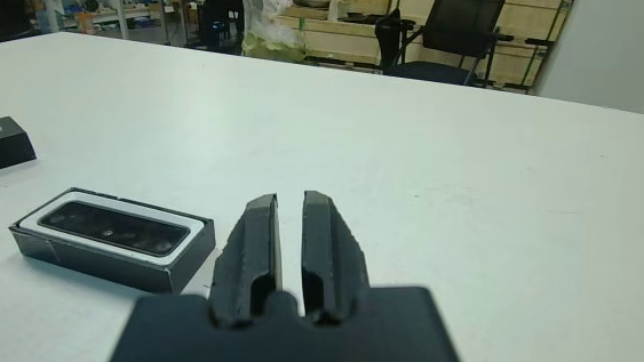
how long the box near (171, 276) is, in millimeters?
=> approx. 108 mm
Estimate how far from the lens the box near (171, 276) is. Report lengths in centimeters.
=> approx. 17.7 cm
